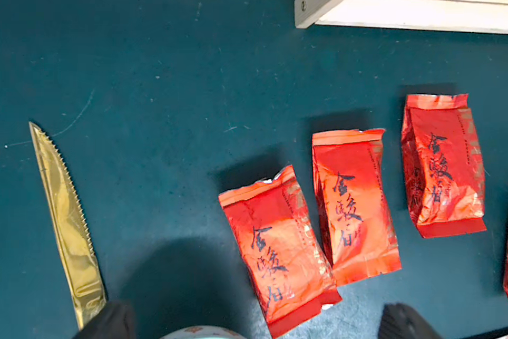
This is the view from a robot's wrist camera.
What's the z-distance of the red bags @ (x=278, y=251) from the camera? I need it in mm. 231 millimetres
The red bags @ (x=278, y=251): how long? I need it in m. 0.093 metres
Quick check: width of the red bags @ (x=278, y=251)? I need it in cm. 4.8 centimetres
